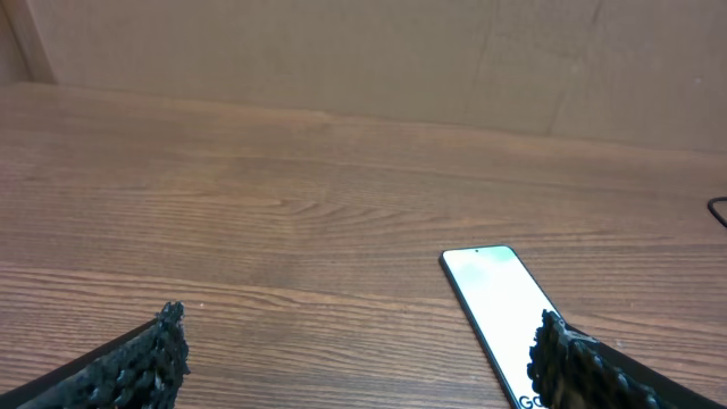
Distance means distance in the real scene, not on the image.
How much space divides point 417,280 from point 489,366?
0.090 metres

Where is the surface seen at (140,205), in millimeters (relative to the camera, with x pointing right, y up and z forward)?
(-227, 0, 372)

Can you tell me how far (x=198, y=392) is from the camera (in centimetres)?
23.1

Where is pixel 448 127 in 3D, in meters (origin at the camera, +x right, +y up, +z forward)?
(0.136, 0.126, 0.599)

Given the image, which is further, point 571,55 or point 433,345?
point 571,55

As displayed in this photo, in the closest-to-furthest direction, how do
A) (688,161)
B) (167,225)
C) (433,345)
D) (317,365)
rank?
(317,365) → (433,345) → (167,225) → (688,161)

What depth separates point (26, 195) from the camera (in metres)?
0.366

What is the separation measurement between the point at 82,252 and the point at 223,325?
152 mm

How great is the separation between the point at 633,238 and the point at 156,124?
61.8 cm

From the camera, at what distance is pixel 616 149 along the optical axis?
0.596 meters

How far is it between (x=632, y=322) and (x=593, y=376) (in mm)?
307

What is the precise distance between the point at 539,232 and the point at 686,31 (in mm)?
414

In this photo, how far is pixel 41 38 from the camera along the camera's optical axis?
1.813ft

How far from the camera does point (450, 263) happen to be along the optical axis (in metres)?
0.337

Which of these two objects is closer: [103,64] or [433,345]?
[433,345]

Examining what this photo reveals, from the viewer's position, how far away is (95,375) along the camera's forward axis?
0.215 feet

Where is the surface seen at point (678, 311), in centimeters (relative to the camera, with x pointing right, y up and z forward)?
(28.0, -9.5, 32.6)

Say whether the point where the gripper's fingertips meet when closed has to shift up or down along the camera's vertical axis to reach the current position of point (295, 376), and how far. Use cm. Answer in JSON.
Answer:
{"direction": "down", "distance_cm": 8.1}

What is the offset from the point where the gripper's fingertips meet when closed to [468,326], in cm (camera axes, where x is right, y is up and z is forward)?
(8.3, -6.2, 19.6)

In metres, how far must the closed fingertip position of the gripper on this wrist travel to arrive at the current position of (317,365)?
0.179

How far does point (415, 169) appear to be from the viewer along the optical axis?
48.0 centimetres

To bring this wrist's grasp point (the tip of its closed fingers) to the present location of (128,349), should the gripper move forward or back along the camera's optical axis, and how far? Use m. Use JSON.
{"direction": "back", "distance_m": 0.022}

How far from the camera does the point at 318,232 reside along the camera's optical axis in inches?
14.35

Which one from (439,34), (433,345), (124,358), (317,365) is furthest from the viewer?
(439,34)

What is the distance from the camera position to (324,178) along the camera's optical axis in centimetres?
44.2

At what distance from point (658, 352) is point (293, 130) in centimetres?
47.5

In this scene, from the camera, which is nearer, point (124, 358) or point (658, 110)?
point (124, 358)
